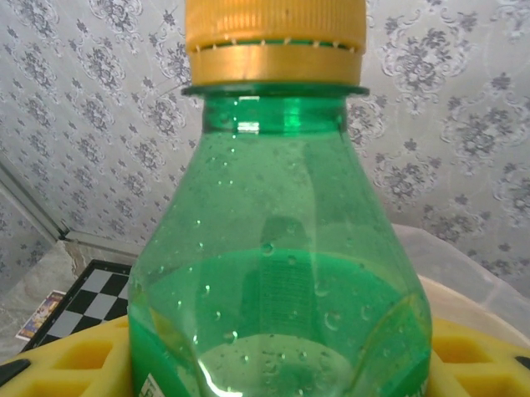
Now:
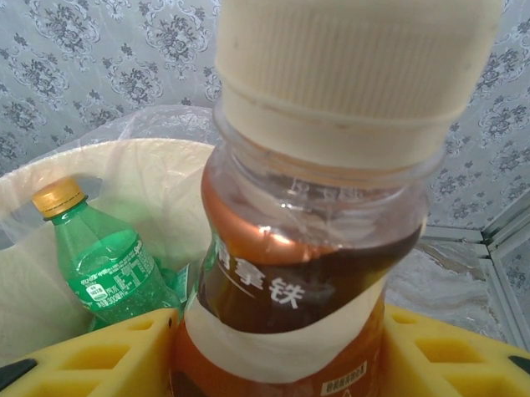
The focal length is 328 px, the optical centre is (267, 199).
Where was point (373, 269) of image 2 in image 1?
moved
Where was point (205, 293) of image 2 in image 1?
moved
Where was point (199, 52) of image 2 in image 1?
[373, 139]
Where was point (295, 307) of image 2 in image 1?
out of view
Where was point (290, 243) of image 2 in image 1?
out of view
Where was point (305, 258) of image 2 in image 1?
out of view
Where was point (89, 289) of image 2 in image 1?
out of view
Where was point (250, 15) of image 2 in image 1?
out of view
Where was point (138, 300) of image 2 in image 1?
out of view
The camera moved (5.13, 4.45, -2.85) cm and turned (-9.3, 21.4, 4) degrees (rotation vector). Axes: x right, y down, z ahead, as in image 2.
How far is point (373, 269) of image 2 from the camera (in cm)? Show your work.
In image 1: it moved, so can't triangulate
Depth by eye ≈ 6.4 cm
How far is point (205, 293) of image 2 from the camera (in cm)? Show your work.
In image 1: it moved, so can't triangulate
Depth by eye ≈ 7.1 cm
